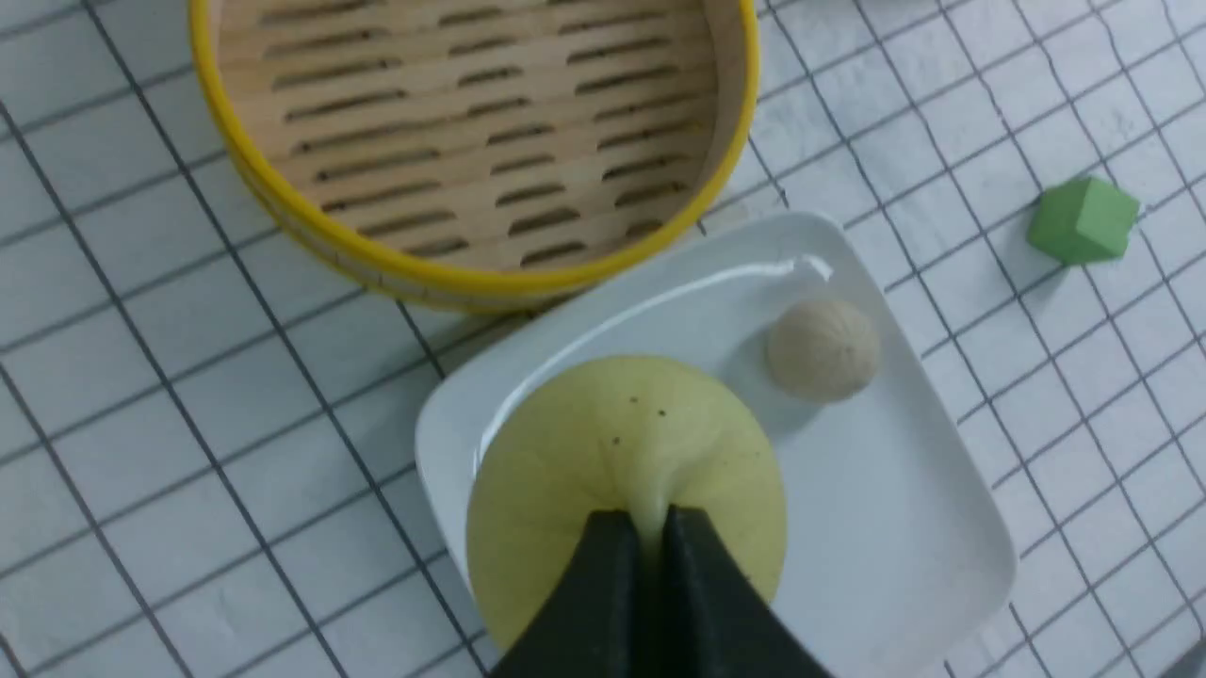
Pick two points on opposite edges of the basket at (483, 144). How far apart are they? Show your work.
True size ≈ 19.1 cm
Opposite edges: (232, 155), (739, 155)
Size in pixels = 739 - 232 = 507 px
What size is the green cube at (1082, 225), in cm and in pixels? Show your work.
True size ≈ 4.7 cm
Opposite edges: (1067, 264), (1100, 180)
Size in pixels = √((1100 - 1067)² + (264 - 180)²) = 90 px
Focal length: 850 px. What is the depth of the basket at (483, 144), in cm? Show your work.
Depth = focal length · true size / size in pixels = 850 · 19.1 / 507 = 32.0 cm
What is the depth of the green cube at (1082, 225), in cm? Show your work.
Depth = focal length · true size / size in pixels = 850 · 4.7 / 90 = 44.4 cm
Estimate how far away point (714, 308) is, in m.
0.396
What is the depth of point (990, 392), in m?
0.445
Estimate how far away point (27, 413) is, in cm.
32.0
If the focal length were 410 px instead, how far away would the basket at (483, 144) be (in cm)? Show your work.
Depth = focal length · true size / size in pixels = 410 · 19.1 / 507 = 15.4 cm
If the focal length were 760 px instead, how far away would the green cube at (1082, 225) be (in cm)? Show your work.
Depth = focal length · true size / size in pixels = 760 · 4.7 / 90 = 39.7 cm
